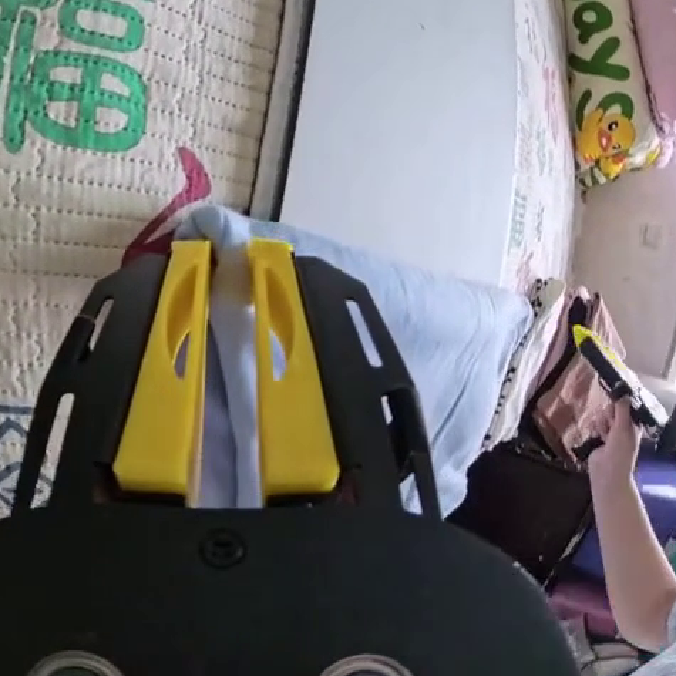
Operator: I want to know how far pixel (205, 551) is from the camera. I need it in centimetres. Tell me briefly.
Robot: About 5.3 cm.
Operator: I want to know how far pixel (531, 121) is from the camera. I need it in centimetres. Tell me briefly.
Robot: About 72.2 cm.
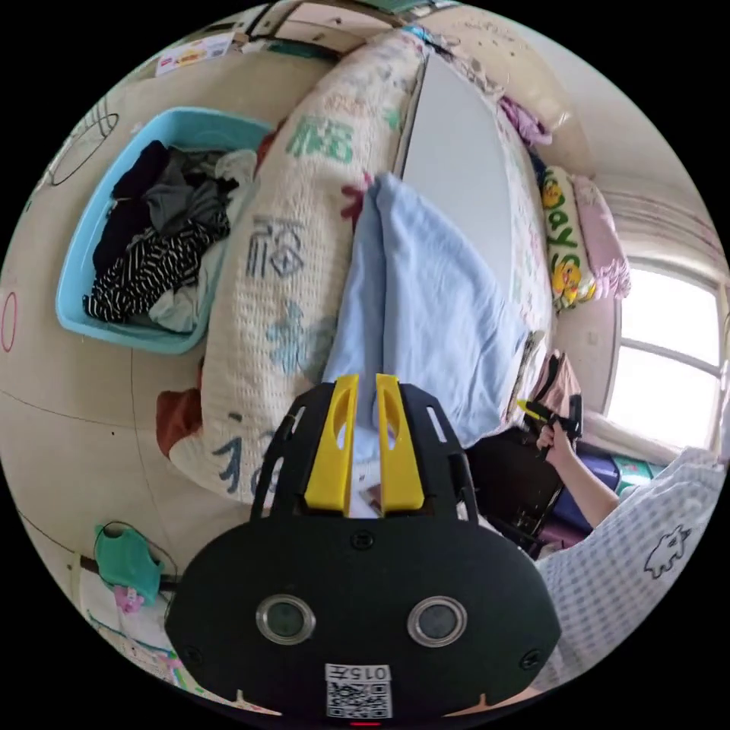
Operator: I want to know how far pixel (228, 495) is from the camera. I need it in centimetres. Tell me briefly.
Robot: About 22.7 cm.
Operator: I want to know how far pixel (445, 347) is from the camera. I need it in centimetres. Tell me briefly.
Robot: About 33.5 cm.
